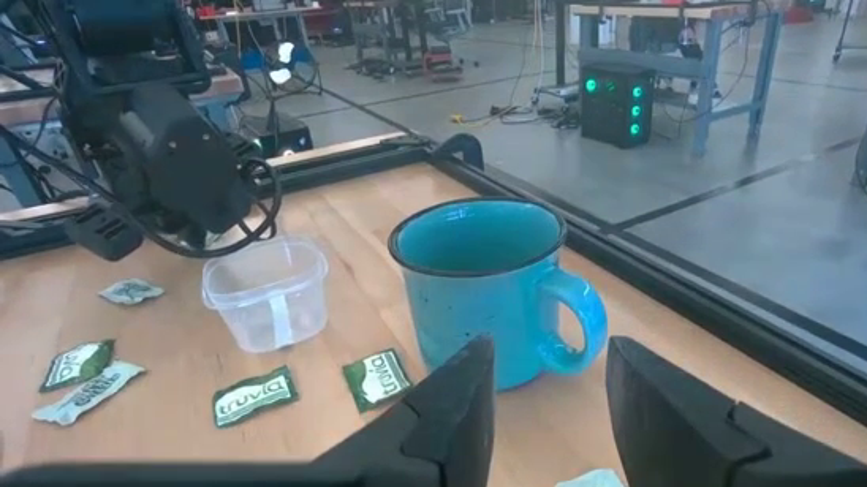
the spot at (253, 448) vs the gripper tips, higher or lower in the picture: lower
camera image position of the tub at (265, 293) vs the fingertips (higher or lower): higher
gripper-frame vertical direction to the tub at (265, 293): down
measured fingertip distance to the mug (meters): 0.19
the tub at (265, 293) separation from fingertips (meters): 0.31
